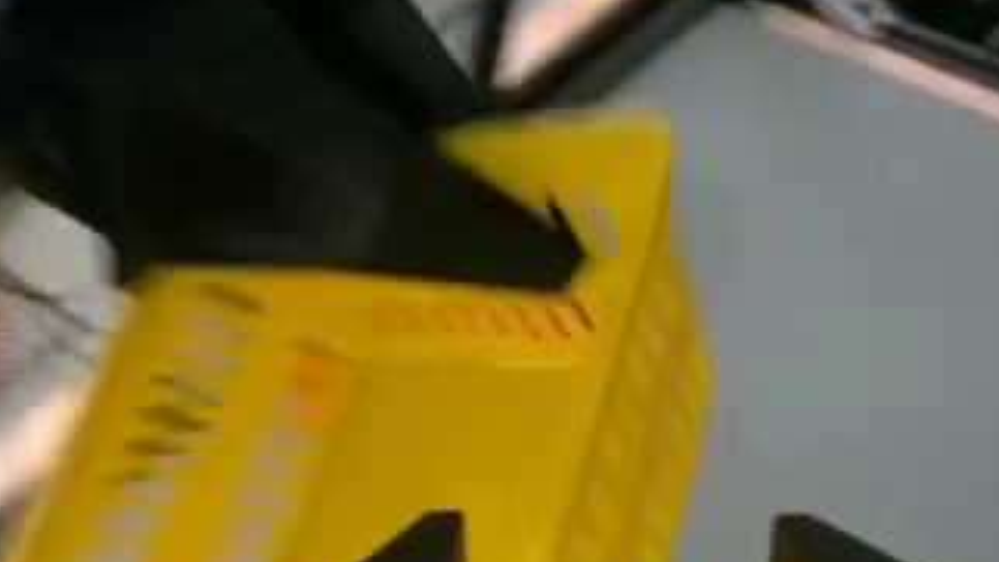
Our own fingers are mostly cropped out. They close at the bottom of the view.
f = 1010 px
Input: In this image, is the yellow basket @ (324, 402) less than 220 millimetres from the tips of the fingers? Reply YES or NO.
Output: YES
